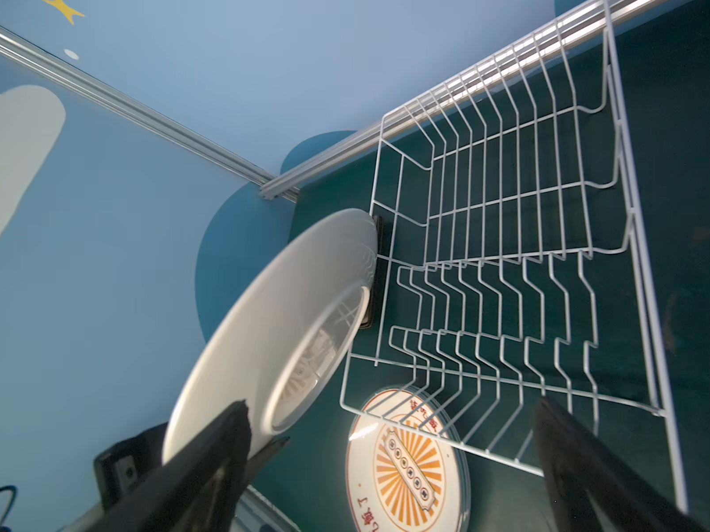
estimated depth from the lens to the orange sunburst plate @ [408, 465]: 43 cm
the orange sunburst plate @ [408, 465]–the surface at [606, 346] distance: 30 cm
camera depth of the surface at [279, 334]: 17 cm
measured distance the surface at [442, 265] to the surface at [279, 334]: 35 cm
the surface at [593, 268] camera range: 32 cm
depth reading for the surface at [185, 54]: 56 cm
